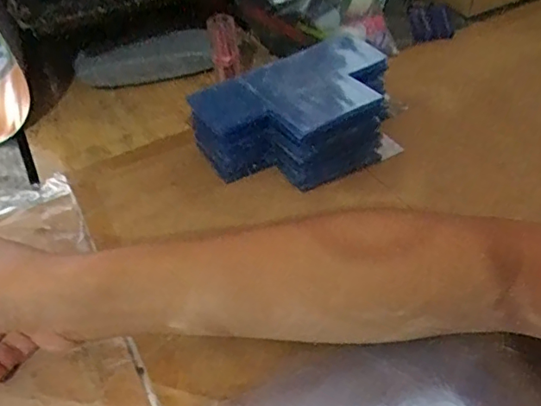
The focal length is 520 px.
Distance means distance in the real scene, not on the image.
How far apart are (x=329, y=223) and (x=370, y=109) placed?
0.17 meters

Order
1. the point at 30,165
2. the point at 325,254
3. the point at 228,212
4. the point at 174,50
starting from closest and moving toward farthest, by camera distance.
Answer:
the point at 325,254 < the point at 228,212 < the point at 30,165 < the point at 174,50

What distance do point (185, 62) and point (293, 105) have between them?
20.4 cm

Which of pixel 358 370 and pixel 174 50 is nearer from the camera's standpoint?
pixel 358 370

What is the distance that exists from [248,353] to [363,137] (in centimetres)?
20.8

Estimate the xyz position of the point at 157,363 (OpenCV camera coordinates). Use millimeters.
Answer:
(-70, 100, 326)

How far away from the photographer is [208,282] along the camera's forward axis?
0.29 m

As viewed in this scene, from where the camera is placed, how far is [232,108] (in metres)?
0.44

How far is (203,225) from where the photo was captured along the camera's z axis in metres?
0.41

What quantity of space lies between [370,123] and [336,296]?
0.20 meters

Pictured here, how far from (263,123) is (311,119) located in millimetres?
40

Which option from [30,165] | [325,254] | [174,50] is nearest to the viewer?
[325,254]

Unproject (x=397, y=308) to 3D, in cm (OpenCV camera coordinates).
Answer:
(7.1, 5.9, 28.5)

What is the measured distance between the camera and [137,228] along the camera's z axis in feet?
1.37

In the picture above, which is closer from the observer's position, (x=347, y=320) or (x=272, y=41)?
(x=347, y=320)

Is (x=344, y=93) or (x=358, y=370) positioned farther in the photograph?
(x=344, y=93)

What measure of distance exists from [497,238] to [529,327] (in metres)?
0.05

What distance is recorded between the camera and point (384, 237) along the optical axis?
0.28 m

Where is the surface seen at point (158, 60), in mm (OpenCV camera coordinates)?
(-123, -156, 575)

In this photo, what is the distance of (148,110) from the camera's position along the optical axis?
54.9 cm

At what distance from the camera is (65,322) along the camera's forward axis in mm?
288

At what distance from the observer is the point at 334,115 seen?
409 millimetres

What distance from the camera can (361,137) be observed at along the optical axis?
43.4cm
